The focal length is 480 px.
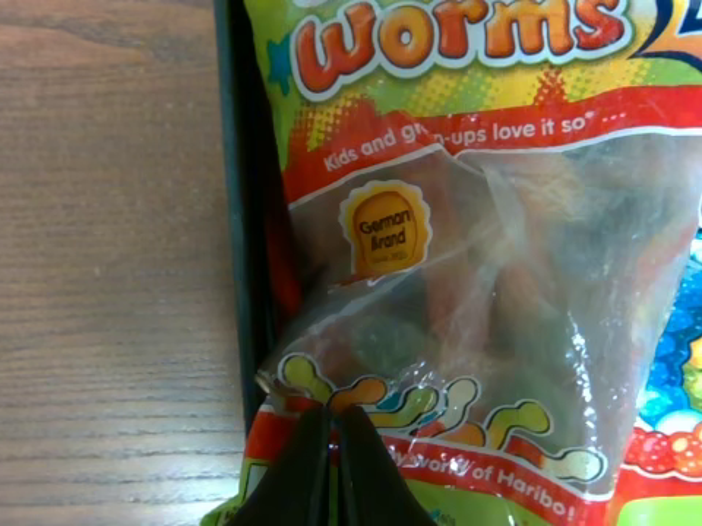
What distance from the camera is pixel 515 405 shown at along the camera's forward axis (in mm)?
92

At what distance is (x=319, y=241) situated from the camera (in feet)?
0.340

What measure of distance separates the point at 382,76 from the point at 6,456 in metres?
0.172

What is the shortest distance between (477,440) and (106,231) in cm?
14.1

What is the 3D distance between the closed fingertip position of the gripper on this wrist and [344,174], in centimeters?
5.3

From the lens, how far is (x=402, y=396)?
0.091m

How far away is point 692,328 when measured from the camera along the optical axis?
11.5 centimetres

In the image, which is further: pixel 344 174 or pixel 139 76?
pixel 139 76

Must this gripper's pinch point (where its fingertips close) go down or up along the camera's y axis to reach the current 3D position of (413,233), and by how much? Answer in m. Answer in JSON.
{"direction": "up", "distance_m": 0.040}

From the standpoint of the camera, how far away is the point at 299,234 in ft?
0.346

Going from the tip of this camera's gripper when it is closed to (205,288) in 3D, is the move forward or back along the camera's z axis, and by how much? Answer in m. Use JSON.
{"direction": "forward", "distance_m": 0.073}

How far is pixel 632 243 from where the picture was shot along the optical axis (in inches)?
3.67

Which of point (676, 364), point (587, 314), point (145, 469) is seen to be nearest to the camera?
point (587, 314)

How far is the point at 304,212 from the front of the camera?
104 millimetres

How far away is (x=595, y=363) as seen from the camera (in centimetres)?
9.1

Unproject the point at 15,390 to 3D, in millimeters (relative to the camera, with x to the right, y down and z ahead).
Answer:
(-116, 44, 157)

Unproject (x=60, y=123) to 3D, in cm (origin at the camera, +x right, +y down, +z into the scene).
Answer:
(-10.5, -5.1, 16.7)

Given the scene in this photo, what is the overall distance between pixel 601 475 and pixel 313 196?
0.257 ft

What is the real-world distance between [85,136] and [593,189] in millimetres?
164

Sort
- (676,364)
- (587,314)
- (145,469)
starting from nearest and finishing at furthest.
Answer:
(587,314) → (676,364) → (145,469)

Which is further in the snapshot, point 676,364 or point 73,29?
point 73,29

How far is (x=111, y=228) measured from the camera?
16.6 cm

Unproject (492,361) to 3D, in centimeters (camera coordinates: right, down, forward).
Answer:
(2.7, 1.9, 9.4)

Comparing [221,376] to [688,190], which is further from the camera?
[221,376]

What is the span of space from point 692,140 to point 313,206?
76 millimetres

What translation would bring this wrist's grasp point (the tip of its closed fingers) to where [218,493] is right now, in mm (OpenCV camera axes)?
(-41, 46, 67)
